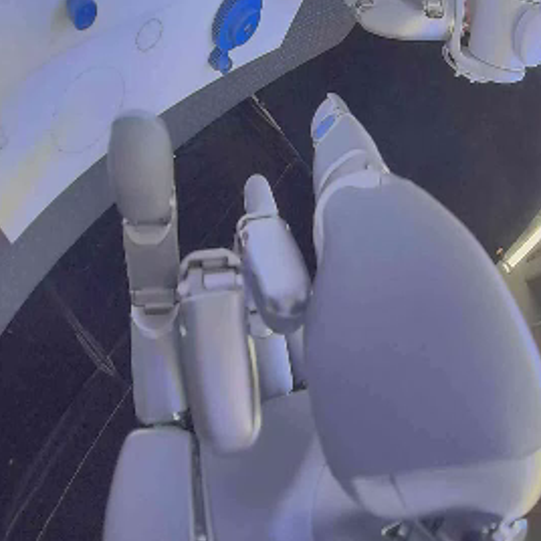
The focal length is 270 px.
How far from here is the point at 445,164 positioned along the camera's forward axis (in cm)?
90.7

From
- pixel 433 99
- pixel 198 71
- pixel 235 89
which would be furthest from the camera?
pixel 433 99

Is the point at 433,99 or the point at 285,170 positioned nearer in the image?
the point at 433,99

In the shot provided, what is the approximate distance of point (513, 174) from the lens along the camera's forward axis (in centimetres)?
79.2

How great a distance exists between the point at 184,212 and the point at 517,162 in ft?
4.257

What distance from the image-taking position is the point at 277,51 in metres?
0.395

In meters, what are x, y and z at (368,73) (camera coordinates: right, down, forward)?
(0.360, -0.616, 0.895)

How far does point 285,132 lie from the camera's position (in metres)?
1.128

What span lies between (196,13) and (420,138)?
3.310 feet

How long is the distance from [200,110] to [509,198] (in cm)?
121.4

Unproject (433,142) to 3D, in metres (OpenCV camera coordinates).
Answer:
(0.635, -0.406, 0.895)

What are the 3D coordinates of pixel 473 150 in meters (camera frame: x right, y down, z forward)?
(0.800, -0.377, 0.834)

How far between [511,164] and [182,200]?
1.275 m

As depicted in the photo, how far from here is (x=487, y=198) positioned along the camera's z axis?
880mm

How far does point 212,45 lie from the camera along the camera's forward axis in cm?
24.7

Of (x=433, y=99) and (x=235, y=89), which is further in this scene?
(x=433, y=99)

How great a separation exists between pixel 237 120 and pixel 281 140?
224mm

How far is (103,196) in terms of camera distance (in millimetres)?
280

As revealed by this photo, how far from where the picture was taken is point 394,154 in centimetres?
98.0

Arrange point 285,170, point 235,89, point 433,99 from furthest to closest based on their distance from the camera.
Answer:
point 285,170 → point 433,99 → point 235,89

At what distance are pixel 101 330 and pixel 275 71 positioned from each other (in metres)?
0.682

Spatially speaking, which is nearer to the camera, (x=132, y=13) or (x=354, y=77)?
(x=132, y=13)

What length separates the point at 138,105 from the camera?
0.738 ft
